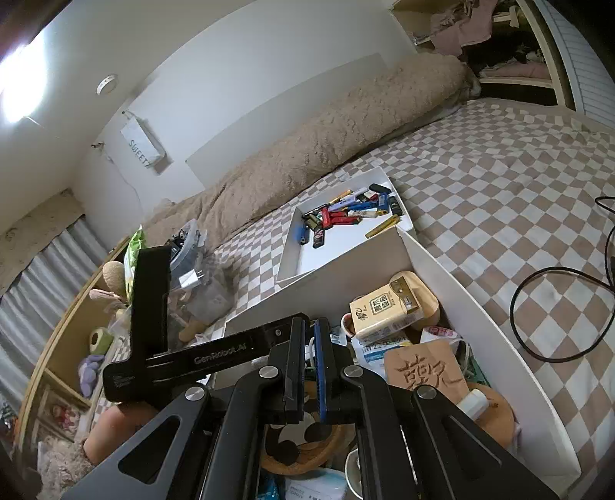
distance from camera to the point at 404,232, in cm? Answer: About 24.6 cm.
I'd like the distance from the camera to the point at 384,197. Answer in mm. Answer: About 518 mm.
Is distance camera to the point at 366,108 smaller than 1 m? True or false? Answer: True.
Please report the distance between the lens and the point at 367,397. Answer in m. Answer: About 0.065 m.
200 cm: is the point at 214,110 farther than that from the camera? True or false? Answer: False.
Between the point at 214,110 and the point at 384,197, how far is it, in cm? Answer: About 97.0 cm.
